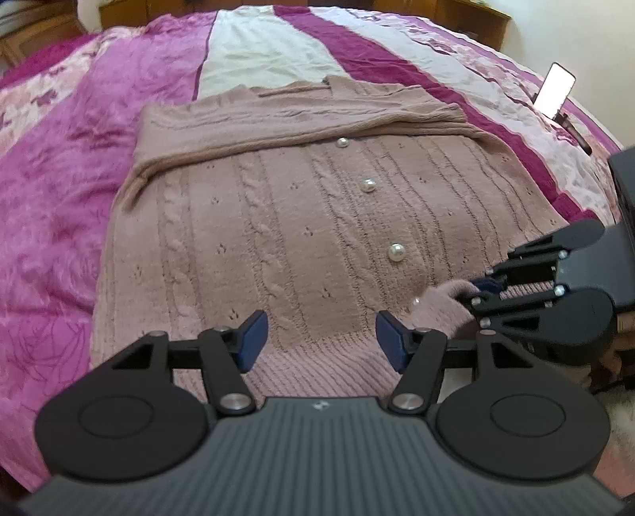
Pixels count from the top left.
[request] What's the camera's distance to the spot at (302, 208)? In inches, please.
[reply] Around 9.4 inches.
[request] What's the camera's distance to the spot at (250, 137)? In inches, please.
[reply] Around 11.2 inches.
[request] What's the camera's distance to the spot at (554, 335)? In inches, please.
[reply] Around 4.4 inches.
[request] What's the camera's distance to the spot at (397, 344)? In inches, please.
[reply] Around 3.9 inches.
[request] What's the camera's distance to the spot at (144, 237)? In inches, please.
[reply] Around 7.9 inches.
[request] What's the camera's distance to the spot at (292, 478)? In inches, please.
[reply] Around 1.5 inches.
